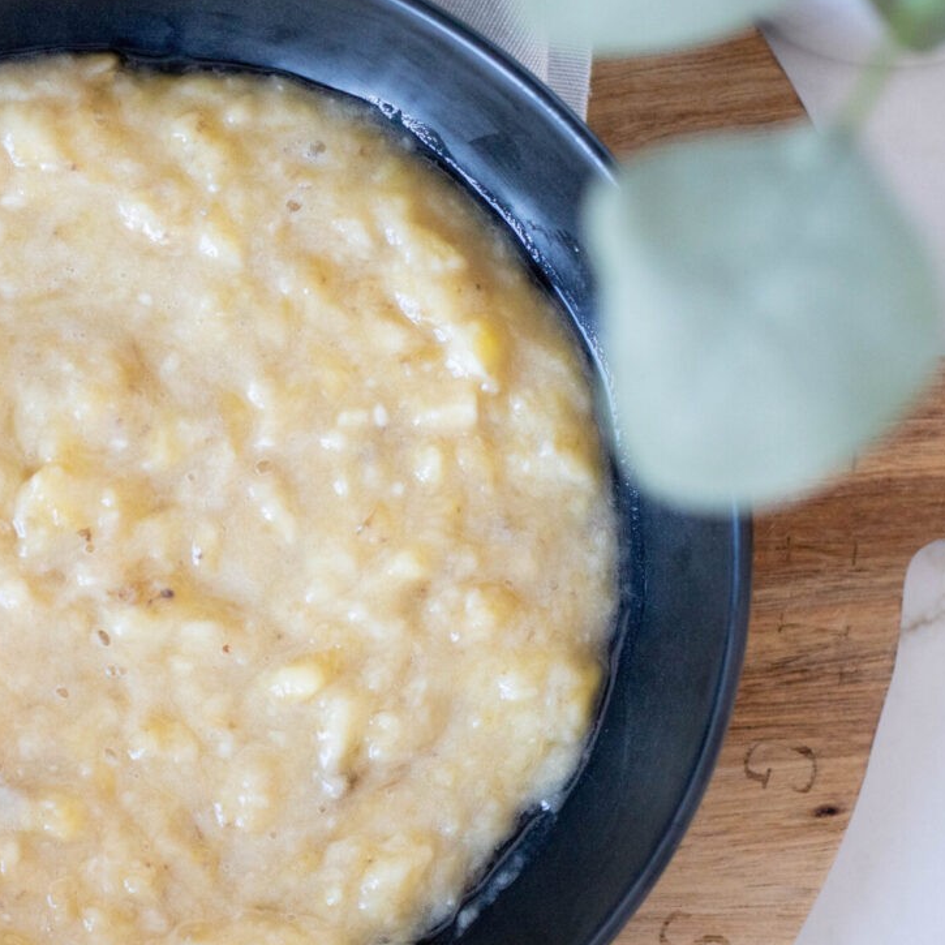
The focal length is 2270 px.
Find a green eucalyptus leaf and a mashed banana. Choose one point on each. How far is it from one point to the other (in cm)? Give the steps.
Green eucalyptus leaf: pixel (757, 312), depth ≈ 28.8 cm
Mashed banana: pixel (111, 550), depth ≈ 49.6 cm
Difference in the image plane ≈ 9.2 cm
Depth difference = 49.6 − 28.8 = 20.8 cm
Total distance = √(difference in the image plane² + depth difference²) = √(9.2² + 20.8²) = 22.7 cm
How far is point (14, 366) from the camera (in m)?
0.50
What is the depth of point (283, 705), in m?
0.50
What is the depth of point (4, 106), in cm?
50.6
